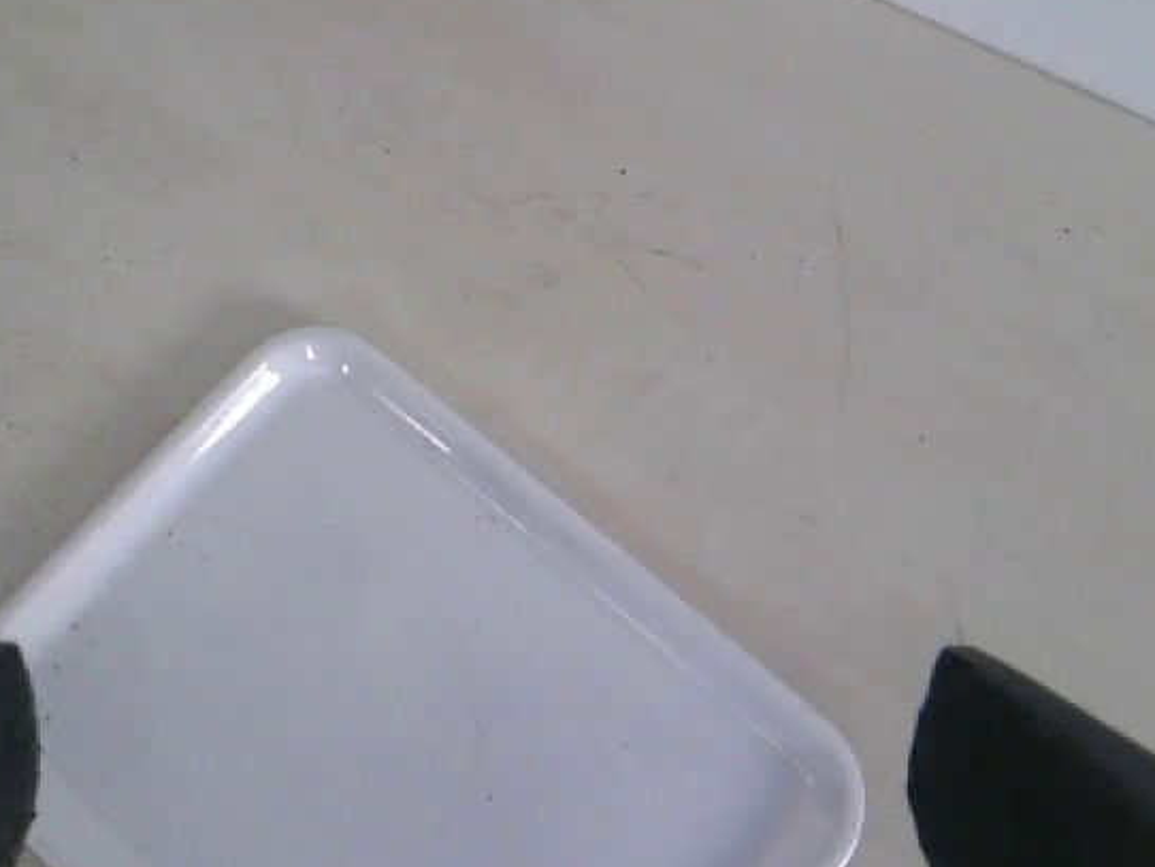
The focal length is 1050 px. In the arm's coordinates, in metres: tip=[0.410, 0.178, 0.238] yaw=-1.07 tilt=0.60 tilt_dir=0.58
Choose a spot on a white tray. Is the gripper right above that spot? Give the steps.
White tray: at (386, 731)
Spot straight below the gripper: (510, 701)
Gap right in the picture ≈ -0.041 m
Gap up in the picture ≈ -0.010 m
Picture right, in the arm's axes = (cos(yaw), sin(yaw)) = (cos(-1.07), sin(-1.07)) = (0.480, -0.877)
Picture up, in the arm's axes = (-sin(yaw), cos(yaw)) = (0.877, 0.480)
Move = gap right * picture right + gap up * picture up = -0.041 * (0.480, -0.877) + (-0.010) * (0.877, 0.480) = (-0.028, 0.031) m
Goal = tip + move = (0.410, 0.178) + (-0.028, 0.031) = (0.382, 0.209) m
Distance to move = sqrt((-0.028)^2 + 0.031^2) = 0.042 m
Lined up (within 0.02 m)? 0.042 >= 0.02, so no
